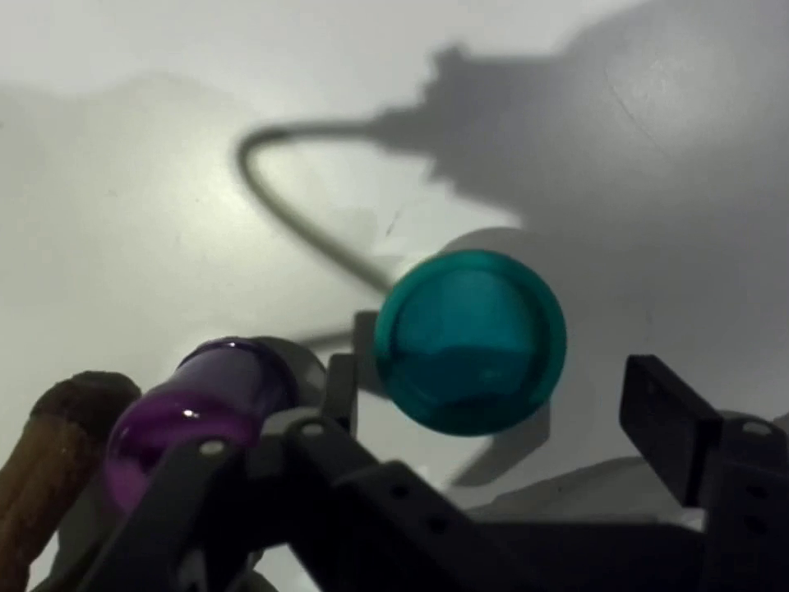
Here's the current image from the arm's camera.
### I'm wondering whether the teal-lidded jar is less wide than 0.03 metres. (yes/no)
No

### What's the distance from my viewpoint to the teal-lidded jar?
0.162 metres

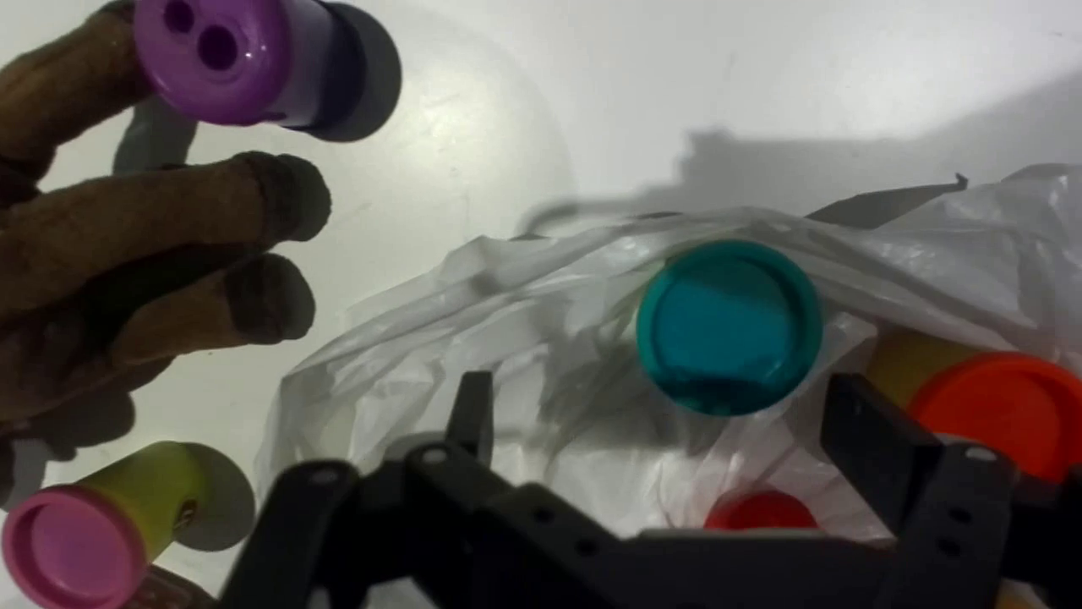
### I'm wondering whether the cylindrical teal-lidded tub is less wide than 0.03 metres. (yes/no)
No

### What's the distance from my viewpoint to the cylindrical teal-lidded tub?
0.179 metres

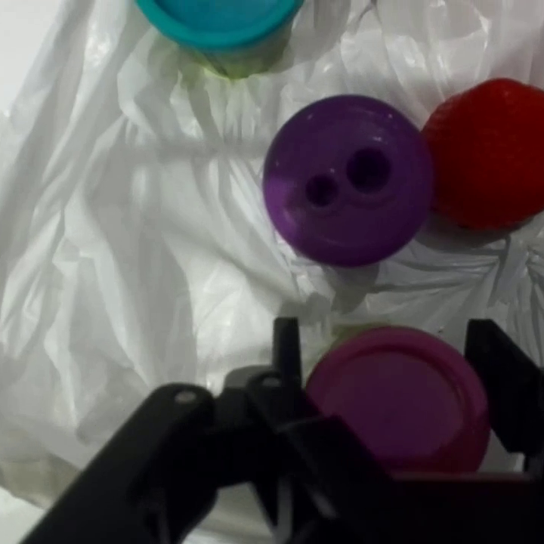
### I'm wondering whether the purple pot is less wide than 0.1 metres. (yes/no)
Yes

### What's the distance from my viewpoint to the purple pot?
0.141 metres

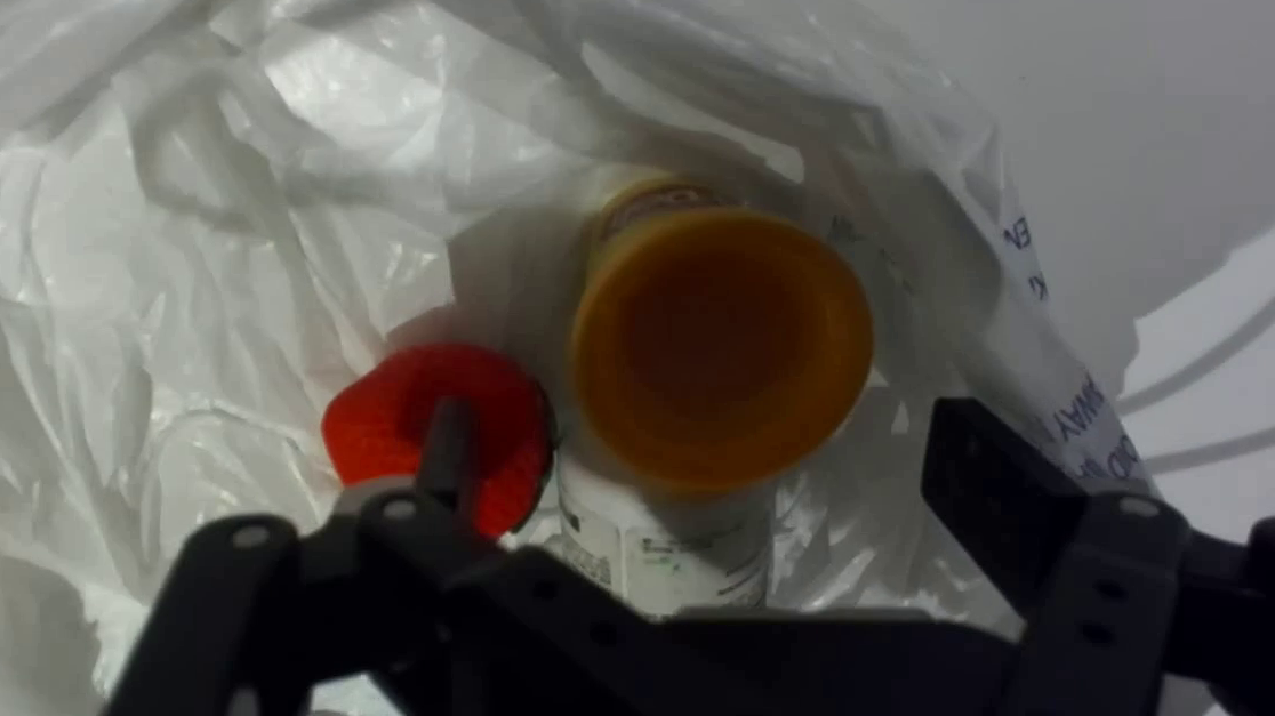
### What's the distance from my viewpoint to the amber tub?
0.141 metres

